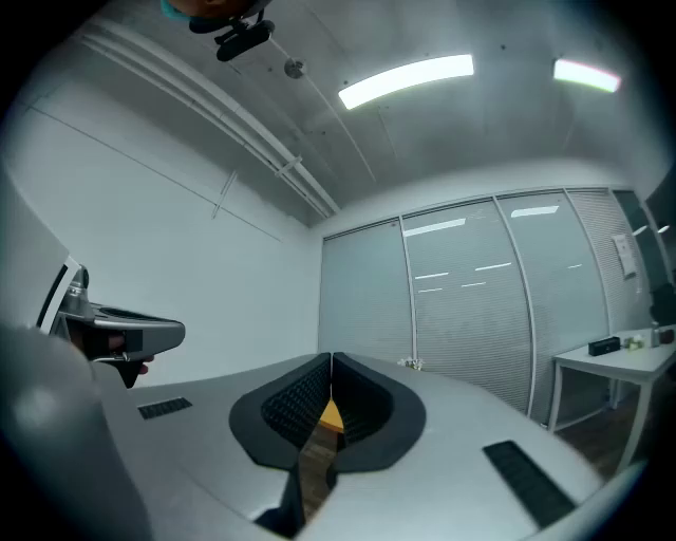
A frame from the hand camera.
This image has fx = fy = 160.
The range from the camera to point <277, 235> is 5.9 feet.
Point <362, 254> sits 6.0 feet from the camera.
Along the camera's viewing axis, point <357, 156> is 6.9 feet out.
The distance between the lens and point <442, 180> is 5.1 feet.
The camera depth at point <298, 321> is 6.0 feet.
Comparing how far point <198, 310> and point <355, 350> are from the camera, the farther is point <355, 350>.
Between point <277, 235> and point <442, 180>, the distance is 6.9 feet.
